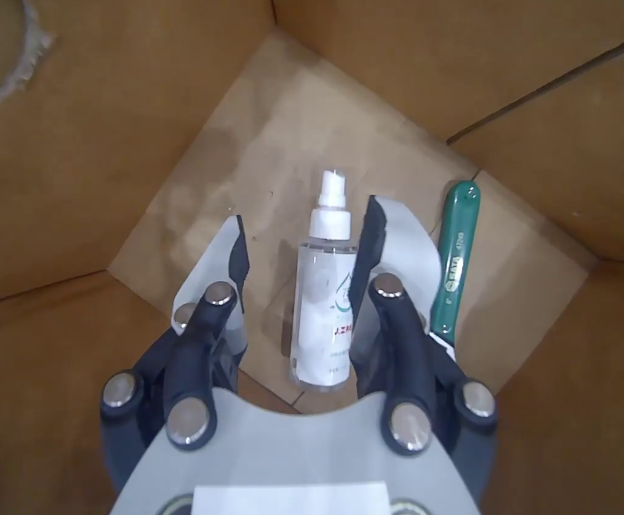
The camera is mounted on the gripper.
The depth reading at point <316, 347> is 0.186 meters.
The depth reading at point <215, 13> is 0.128 meters.
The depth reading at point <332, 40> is 0.159 meters.
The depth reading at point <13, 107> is 0.083 meters.
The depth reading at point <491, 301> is 0.214 meters.
